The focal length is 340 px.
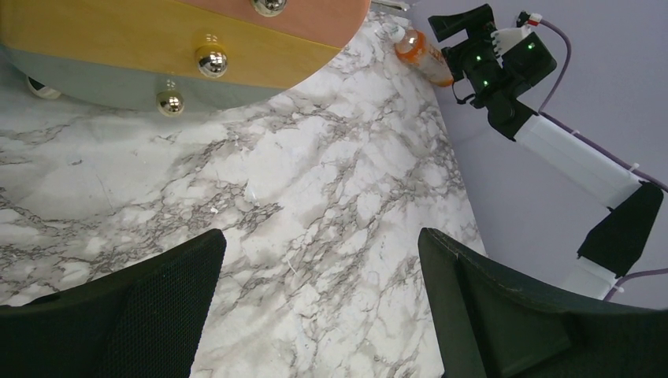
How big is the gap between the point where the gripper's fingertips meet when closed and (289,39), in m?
0.177

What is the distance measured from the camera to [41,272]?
0.258 m

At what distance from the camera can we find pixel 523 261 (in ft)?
2.750

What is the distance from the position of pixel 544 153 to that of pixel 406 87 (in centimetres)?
31.2

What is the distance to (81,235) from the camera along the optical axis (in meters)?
0.280

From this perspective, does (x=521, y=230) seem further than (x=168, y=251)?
Yes

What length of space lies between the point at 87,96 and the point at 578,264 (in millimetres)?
640

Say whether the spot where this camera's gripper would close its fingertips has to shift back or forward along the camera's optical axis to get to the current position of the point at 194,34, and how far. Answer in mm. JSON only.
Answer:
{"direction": "forward", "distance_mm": 73}

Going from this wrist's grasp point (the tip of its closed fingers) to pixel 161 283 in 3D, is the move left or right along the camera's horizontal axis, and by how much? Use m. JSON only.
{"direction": "left", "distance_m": 0.042}

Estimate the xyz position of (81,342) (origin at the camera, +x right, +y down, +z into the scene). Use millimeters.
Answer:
(-49, 29, 65)

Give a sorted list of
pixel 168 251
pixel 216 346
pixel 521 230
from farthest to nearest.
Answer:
pixel 521 230 → pixel 216 346 → pixel 168 251

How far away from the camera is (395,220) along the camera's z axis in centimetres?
60.1

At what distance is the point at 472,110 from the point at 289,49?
0.668 meters

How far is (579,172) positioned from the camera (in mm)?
518

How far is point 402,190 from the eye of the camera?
64.2 cm

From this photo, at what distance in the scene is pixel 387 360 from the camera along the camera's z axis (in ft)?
1.680

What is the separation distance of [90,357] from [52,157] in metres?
0.287

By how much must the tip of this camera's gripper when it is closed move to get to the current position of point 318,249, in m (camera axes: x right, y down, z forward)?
(-0.017, 0.057, 0.312)

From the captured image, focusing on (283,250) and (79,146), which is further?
(283,250)

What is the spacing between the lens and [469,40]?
630mm

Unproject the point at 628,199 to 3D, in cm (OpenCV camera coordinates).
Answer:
(40.6, 0.9, 47.1)

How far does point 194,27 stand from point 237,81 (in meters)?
0.084

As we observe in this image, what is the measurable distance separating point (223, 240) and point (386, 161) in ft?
1.604

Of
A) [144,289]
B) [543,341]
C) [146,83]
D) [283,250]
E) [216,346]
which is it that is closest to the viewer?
[543,341]

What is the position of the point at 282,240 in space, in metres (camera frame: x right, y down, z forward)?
(-0.068, 0.058, 0.423)

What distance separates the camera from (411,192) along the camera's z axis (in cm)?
66.1

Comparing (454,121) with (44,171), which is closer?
(44,171)
